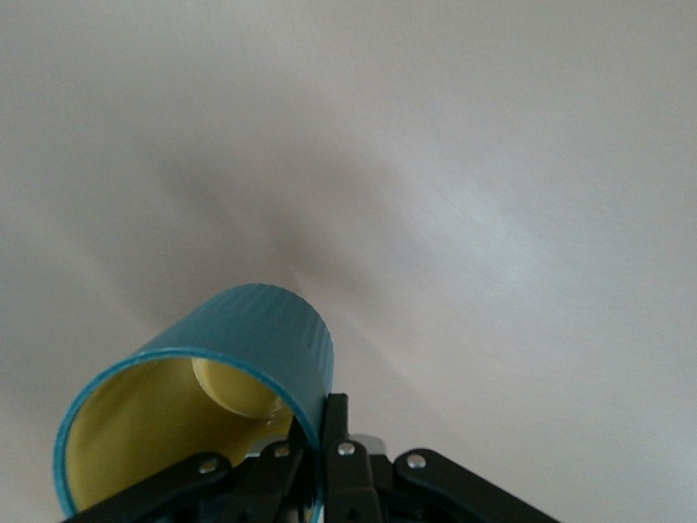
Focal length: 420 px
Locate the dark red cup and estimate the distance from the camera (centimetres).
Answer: This photo doesn't show any dark red cup.
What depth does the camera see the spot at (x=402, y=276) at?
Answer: Somewhere near 25.2 cm.
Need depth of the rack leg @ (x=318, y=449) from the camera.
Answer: I don't see the rack leg anywhere in the frame.
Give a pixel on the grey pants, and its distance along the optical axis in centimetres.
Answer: I don't see any grey pants in this image.
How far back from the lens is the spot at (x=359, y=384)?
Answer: The camera is 26.7 cm from the spot at (x=359, y=384).
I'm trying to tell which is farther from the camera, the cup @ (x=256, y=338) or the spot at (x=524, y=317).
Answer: It would be the spot at (x=524, y=317).
